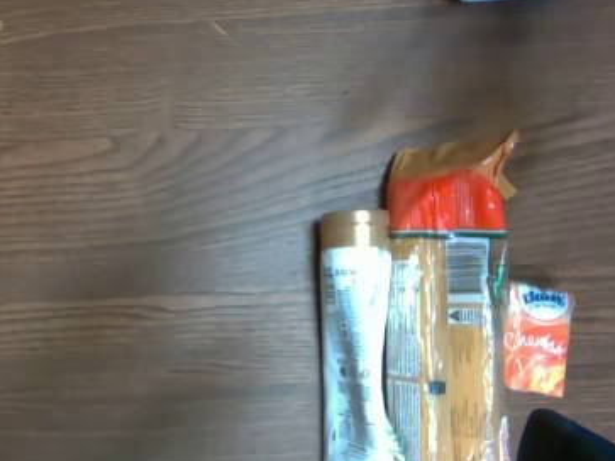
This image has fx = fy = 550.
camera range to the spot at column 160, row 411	15 in
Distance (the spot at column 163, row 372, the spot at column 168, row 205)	5 in
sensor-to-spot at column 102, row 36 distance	16 in
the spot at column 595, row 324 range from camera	18 in
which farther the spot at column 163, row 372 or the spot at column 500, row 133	the spot at column 500, row 133
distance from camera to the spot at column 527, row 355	16 in
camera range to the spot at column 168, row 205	16 in
